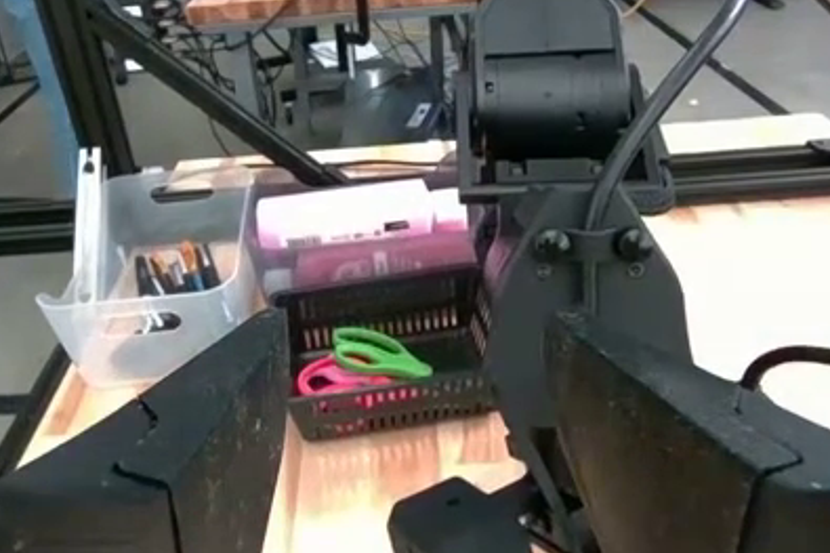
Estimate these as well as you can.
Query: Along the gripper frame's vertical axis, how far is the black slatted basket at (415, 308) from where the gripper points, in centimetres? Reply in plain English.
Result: The gripper's vertical error to the black slatted basket at (415, 308), expressed in its own frame, is 17.8 cm down.
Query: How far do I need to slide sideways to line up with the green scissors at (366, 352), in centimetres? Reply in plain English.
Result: Measured left/right from the fingertips, the green scissors at (366, 352) sits 1.1 cm to the left.
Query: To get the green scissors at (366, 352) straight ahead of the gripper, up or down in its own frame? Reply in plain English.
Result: For pointing at the green scissors at (366, 352), the required vertical shift in gripper coordinates is down.
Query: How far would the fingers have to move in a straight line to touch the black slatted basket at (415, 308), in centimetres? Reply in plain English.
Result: Straight-line range from the fingertips to the black slatted basket at (415, 308): 40.1 cm.
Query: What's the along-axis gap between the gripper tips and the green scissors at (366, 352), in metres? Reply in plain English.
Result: For the fingertips to be even with the green scissors at (366, 352), the arm must advance 0.322 m.
